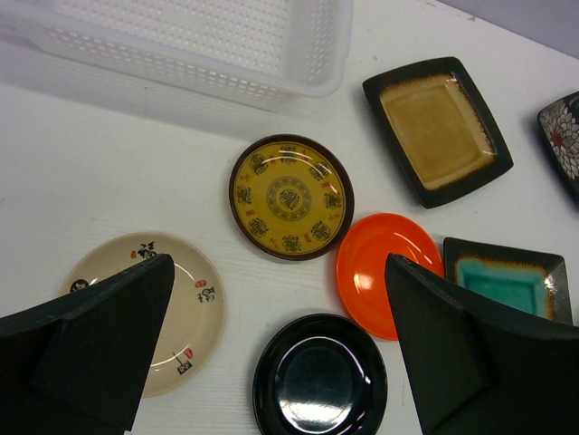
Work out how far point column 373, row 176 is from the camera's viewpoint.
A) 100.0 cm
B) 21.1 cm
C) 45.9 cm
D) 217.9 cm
C)
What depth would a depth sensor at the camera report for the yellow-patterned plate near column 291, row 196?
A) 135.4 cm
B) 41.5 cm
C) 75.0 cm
B)
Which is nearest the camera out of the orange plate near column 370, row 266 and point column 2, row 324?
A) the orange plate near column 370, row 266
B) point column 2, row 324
B)
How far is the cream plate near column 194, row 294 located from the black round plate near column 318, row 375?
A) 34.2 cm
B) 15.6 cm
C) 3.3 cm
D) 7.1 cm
B)
